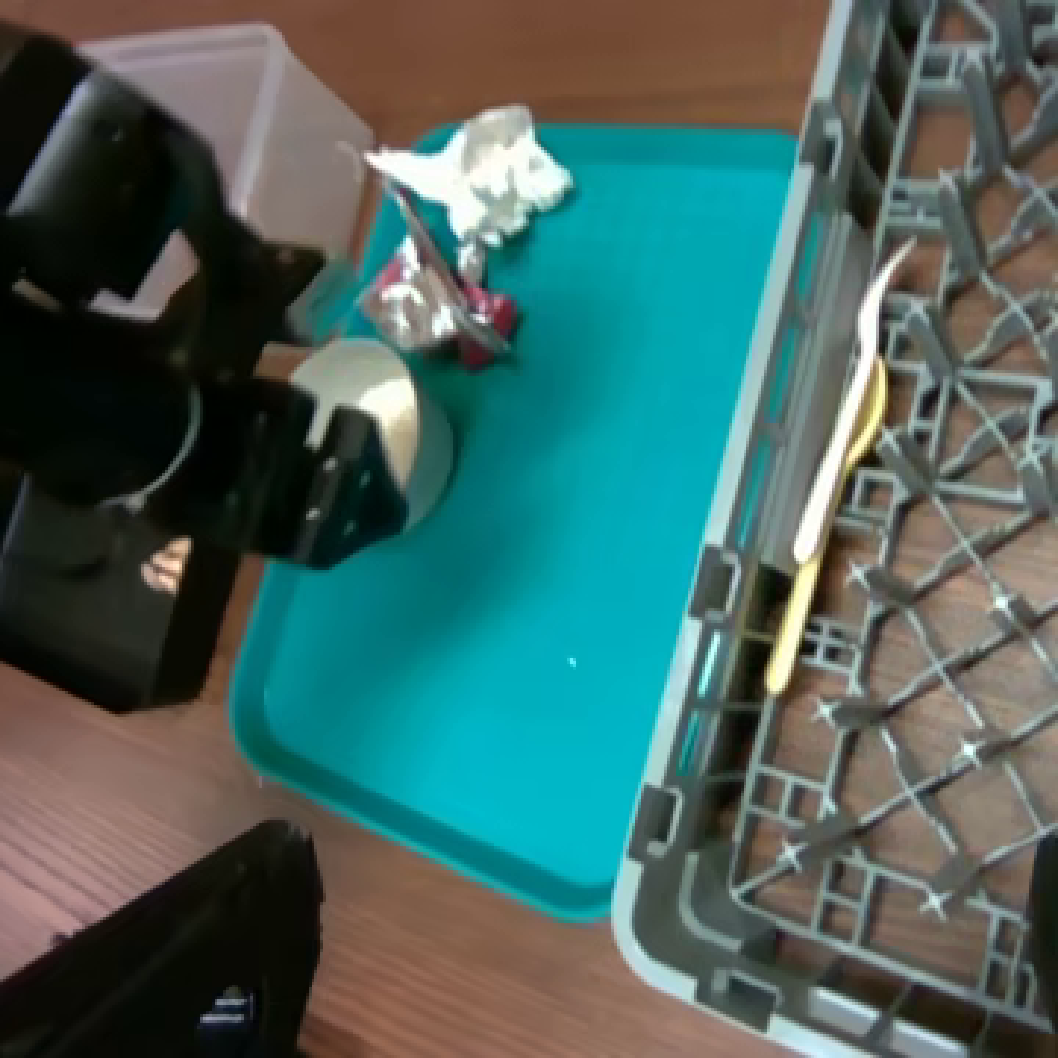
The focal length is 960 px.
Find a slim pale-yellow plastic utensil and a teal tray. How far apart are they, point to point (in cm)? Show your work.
Slim pale-yellow plastic utensil: pixel (794, 612), depth ≈ 42.1 cm
Teal tray: pixel (451, 680), depth ≈ 53.0 cm
Offset in the image plane ≈ 18.3 cm
Depth offset = 53.0 - 42.1 = 10.9 cm
Distance = √(offset in the image plane² + depth offset²) = √(18.3² + 10.9²) = 21.3 cm
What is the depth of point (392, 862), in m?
0.529
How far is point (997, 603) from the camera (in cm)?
39.3
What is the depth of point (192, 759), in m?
0.608
